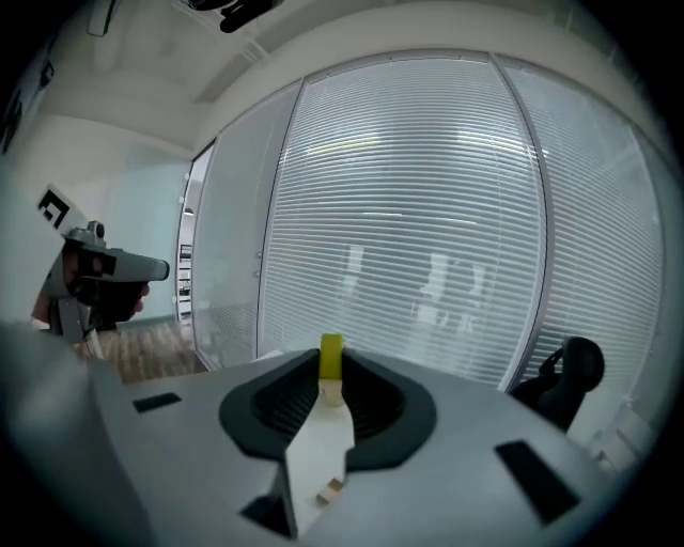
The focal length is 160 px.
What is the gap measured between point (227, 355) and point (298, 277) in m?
0.86

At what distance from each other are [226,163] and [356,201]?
1.17 m

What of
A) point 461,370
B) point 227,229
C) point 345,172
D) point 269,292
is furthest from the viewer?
point 227,229

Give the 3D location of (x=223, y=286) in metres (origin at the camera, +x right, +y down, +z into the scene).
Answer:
(-0.726, 0.097, 0.889)

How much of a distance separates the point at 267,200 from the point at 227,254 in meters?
0.44

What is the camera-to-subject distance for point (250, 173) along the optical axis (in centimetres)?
79.6

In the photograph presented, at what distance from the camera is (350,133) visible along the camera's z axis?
55.0cm

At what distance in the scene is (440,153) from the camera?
413 millimetres

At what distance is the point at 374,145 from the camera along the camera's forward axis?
51.0 centimetres

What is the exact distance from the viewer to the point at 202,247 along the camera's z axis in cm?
105.4

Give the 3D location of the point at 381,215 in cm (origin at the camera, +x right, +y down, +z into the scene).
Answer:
(13.8, -18.6, 51.0)

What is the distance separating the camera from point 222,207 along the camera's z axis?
918 millimetres

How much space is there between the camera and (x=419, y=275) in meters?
0.46

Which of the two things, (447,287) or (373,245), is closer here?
(447,287)

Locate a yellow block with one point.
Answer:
[331, 356]

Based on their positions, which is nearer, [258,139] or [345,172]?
[345,172]

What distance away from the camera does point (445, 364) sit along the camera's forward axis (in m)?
0.42

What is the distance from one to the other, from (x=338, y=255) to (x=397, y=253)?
205mm
